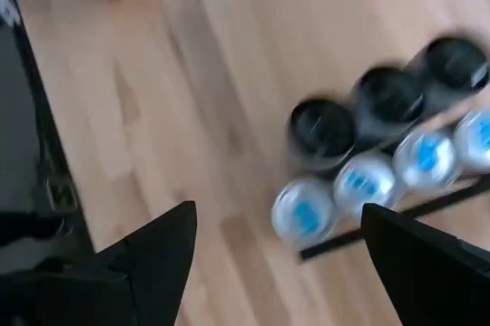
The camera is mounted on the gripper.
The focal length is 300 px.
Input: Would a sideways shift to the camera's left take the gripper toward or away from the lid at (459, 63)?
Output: away from
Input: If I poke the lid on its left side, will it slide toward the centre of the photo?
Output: no
